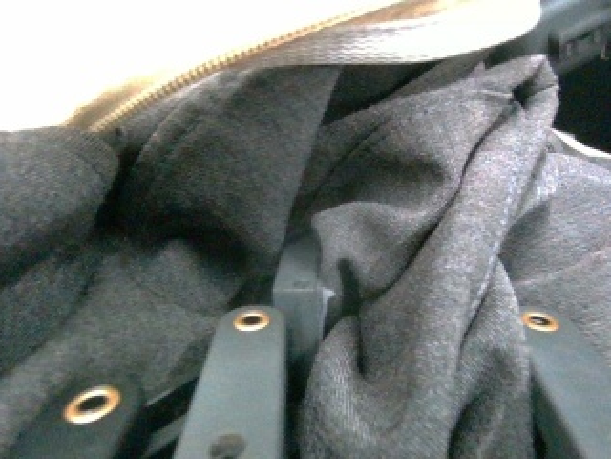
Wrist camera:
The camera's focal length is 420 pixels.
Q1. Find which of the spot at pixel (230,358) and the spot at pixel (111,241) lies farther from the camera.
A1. The spot at pixel (111,241) is more distant.

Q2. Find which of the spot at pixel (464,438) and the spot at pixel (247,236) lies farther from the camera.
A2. The spot at pixel (247,236) is more distant.

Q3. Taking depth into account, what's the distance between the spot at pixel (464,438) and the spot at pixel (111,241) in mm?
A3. I'd say 83 mm.

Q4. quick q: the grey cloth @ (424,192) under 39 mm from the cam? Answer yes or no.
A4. no

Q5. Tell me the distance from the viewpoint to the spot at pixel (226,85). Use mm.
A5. Maybe 88 mm.

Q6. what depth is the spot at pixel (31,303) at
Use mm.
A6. Depth: 80 mm.

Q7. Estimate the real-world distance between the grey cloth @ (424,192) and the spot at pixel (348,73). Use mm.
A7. ~33 mm

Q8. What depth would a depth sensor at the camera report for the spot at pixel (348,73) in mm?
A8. Its depth is about 95 mm.

